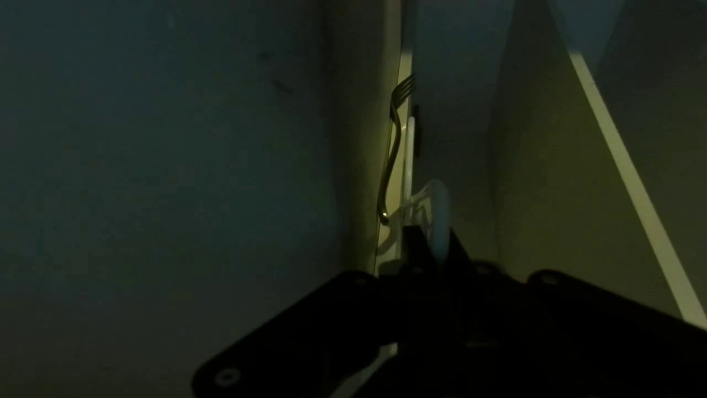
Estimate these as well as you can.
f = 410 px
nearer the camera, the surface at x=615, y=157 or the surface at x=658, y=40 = the surface at x=615, y=157
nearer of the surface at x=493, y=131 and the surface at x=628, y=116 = the surface at x=628, y=116
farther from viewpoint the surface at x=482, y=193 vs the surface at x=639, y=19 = the surface at x=482, y=193
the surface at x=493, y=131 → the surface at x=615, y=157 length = 0.55 meters
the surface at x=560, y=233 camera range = 0.45 meters
